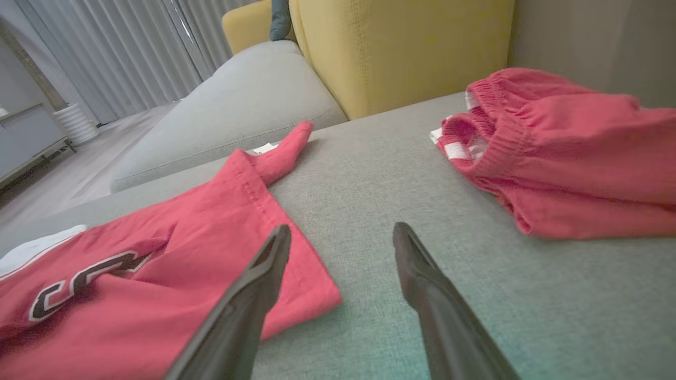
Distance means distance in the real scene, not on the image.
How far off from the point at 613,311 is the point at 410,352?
96mm

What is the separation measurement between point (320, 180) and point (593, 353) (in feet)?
0.67

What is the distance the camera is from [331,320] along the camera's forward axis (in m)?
0.14

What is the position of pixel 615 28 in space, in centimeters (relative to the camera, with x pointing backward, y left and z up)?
(-30.6, -35.4, 23.5)

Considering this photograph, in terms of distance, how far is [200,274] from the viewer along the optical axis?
160 mm

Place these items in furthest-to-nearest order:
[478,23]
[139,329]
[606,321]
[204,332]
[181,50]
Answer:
[181,50] → [478,23] → [139,329] → [606,321] → [204,332]

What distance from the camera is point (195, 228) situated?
18.8 cm

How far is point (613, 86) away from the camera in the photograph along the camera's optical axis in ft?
1.08

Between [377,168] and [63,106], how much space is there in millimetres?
3835

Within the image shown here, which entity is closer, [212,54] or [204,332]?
[204,332]

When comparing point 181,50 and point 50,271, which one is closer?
point 50,271

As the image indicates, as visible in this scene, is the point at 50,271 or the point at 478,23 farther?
the point at 478,23

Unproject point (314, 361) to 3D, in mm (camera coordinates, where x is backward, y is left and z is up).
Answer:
(-127, 12, -74)

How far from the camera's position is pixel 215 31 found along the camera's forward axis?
293.3 centimetres

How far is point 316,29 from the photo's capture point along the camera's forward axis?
2.542 feet

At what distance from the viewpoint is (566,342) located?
0.11 metres

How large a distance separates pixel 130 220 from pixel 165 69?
3.78 m

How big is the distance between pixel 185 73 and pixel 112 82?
86.0cm

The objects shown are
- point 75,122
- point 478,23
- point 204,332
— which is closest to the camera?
point 204,332

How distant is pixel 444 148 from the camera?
0.703 ft

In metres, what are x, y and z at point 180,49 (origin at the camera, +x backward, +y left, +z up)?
(-2.963, 1.842, 1.884)

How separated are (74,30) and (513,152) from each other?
4341mm

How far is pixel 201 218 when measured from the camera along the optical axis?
0.644ft
